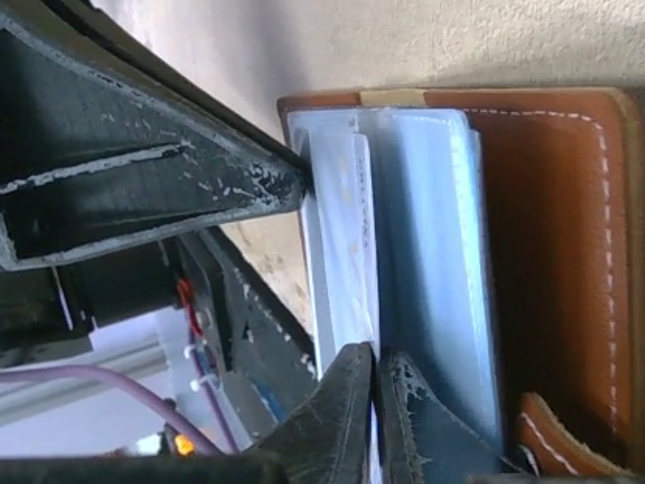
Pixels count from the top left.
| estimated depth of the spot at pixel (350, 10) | 16 cm. |
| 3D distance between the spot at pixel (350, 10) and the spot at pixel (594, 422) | 11 cm. |
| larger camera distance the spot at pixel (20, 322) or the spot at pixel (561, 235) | The spot at pixel (20, 322). |
